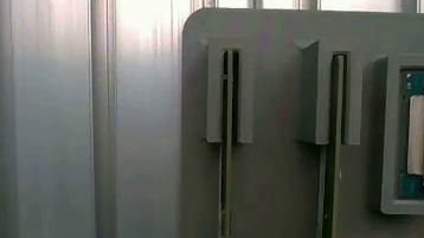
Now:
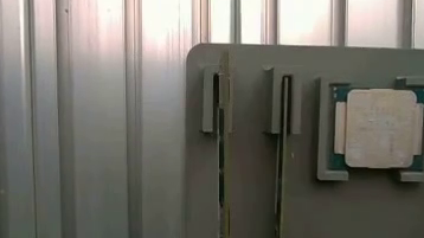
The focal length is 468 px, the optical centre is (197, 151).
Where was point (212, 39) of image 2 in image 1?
[220, 3]
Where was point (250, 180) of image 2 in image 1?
[277, 213]
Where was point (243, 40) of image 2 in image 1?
[266, 5]
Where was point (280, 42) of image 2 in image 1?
[321, 7]
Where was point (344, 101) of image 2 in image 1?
[422, 94]
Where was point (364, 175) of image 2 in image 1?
out of view
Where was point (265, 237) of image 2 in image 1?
out of view
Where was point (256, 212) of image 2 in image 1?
out of view
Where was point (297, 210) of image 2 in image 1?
out of view
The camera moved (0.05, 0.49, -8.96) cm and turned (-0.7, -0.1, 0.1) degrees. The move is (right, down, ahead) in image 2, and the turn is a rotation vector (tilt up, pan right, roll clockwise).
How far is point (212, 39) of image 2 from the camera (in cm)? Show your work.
Same point in image 1: (220, 3)
Lens distortion: small
Corrected for the turn = (220, 3) rotated by (0.7, 0.1, -0.1) degrees = (221, -3)
Parallax in y = -3 - 39 = -42 px
Pixels from centre = -3 - 151 = -154 px
Depth = (focal length * move down - pixels from centre * move ahead) / parallax = (468 * 0.49 - (-154) * (-8.96)) / (-42) = (229.32 - 1379.84) / (-42) = -1150.52 / (-42) = 27.4 cm
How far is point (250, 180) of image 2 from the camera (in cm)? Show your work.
Same point in image 1: (277, 213)
Lens distortion: small
Corrected for the turn = (277, 213) rotated by (0.7, 0.1, -0.1) degrees = (278, 207)
Parallax in x = 278 - 250 = 28 px
Pixels from centre = 278 - 197 = 81 px
Depth = (focal length * move right - pixels from centre * move ahead) / parallax = (468 * 0.05 - 81 * (-8.96)) / 28 = (23.4 - (-725.76)) / 28 = 749.16 / 28 = 26.8 cm
